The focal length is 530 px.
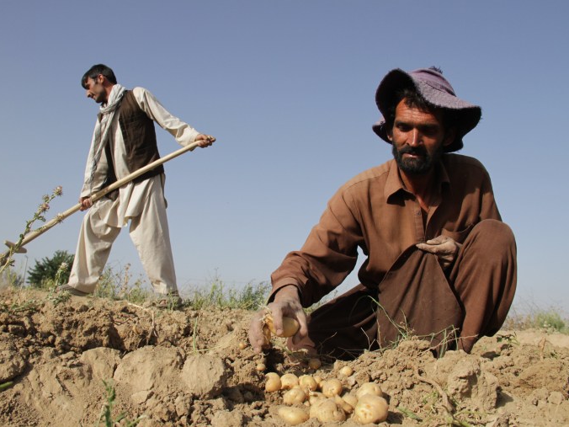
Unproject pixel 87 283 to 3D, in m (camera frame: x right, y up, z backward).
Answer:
(-2.01, -0.72, -5.42)

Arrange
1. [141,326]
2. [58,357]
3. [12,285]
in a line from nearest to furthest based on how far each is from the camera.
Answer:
[58,357] < [141,326] < [12,285]

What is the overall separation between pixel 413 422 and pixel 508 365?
768mm

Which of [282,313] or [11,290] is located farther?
[11,290]

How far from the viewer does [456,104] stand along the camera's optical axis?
3.08 metres

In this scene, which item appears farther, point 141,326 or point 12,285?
point 12,285

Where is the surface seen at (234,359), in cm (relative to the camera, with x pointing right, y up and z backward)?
(-23, -66, -243)

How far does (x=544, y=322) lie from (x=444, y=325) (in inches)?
170

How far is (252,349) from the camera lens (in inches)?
95.5

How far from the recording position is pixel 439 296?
301 cm

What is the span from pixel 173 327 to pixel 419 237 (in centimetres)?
150

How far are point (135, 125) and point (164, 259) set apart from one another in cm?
146

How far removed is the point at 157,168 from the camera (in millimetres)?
5410

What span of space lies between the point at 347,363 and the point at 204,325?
4.29ft

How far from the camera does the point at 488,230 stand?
9.81 feet

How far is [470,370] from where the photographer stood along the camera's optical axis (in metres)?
2.11

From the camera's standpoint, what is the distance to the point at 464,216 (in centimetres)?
324

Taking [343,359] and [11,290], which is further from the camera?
[11,290]

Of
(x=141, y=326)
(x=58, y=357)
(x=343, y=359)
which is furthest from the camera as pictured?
(x=343, y=359)

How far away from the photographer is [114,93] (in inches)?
218

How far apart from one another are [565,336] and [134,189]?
4.52m

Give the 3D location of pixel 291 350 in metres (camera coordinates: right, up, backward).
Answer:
(0.04, -0.71, -2.76)

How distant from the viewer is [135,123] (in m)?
5.52
